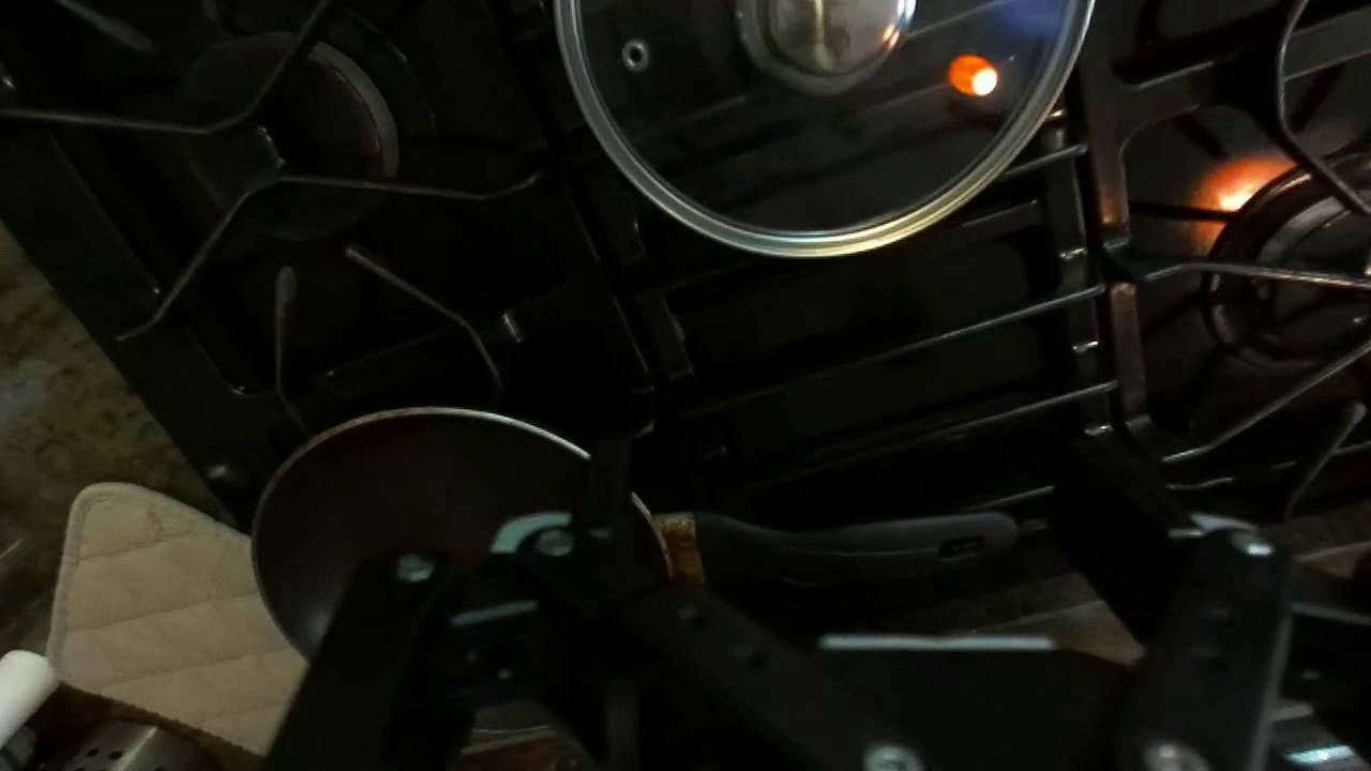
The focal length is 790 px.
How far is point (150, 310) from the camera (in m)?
0.383
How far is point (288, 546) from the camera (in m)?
0.380
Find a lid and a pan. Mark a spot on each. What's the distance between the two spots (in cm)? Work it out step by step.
Lid: at (825, 140), depth ≈ 31.8 cm
Pan: at (391, 486), depth ≈ 38.7 cm
Offset in the image plane ≈ 25.1 cm
Depth offset = 38.7 − 31.8 = 6.9 cm
Straight-line distance = √(offset in the image plane² + depth offset²) = √(25.1² + 6.9²) = 26.0 cm
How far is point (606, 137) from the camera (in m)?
0.306
